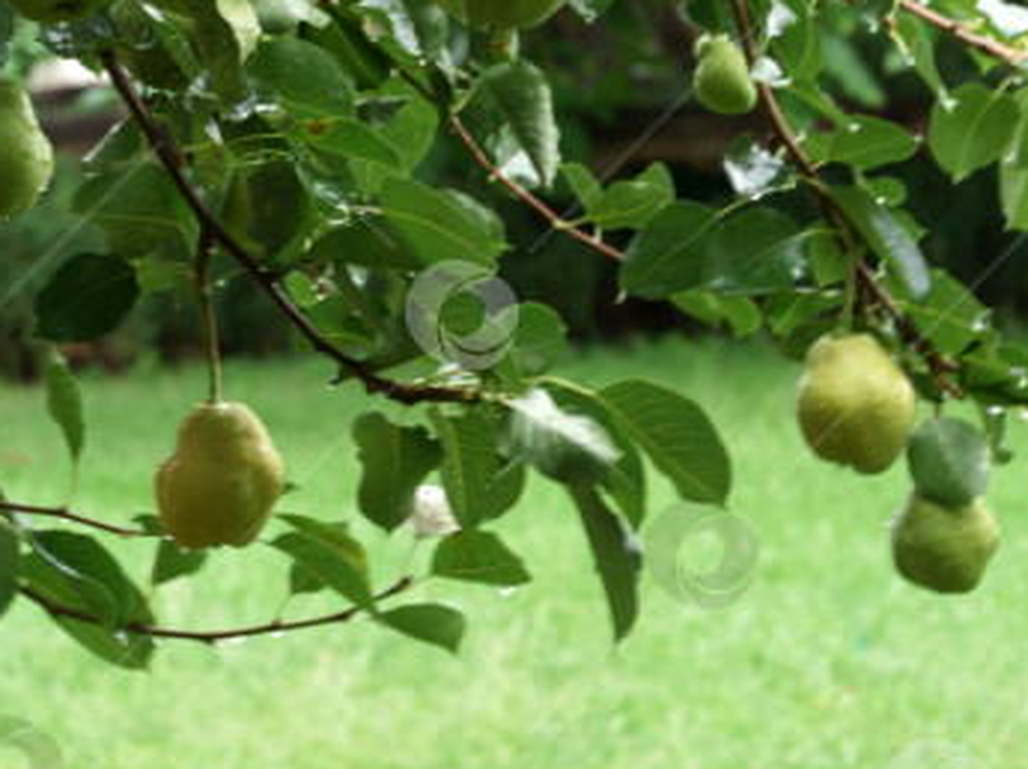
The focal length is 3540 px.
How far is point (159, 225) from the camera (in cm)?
153.9
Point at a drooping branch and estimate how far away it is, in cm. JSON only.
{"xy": [260, 272], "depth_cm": 142.9}
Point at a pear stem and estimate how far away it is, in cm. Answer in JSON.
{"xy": [207, 317], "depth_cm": 140.4}
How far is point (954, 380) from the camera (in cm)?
157.9
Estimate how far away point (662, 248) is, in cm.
153.7
